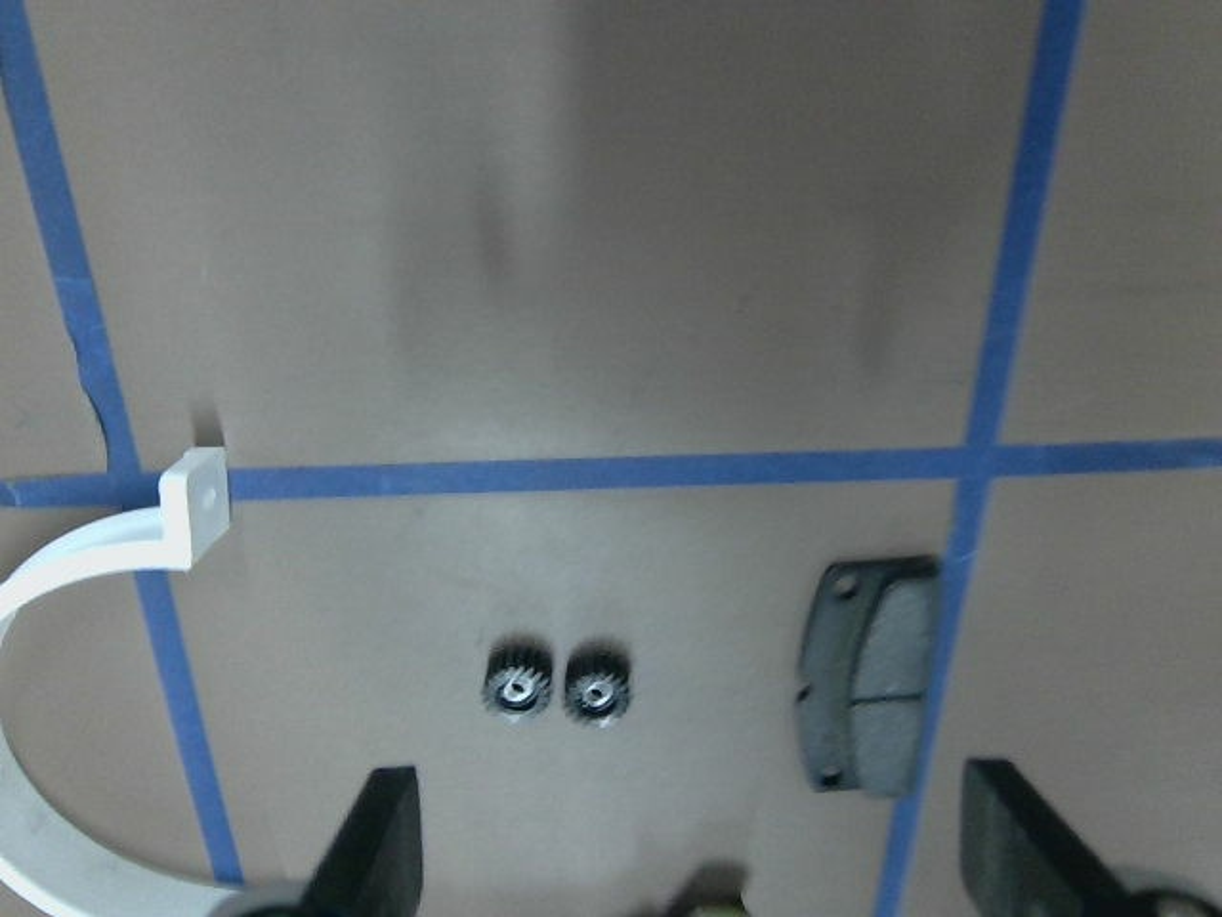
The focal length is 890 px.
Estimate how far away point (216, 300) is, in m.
0.226
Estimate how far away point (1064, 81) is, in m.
0.212
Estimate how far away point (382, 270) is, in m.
0.225
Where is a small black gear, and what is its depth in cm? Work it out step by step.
Pixel: (516, 682)
Opposite edges: (484, 683), (550, 683)
Size in the image = 550 − 484 = 66 px
Real size ≈ 2.1 cm
Depth = focal length × real size ÷ size in the image = 890 × 2.1 ÷ 66 = 28.3 cm
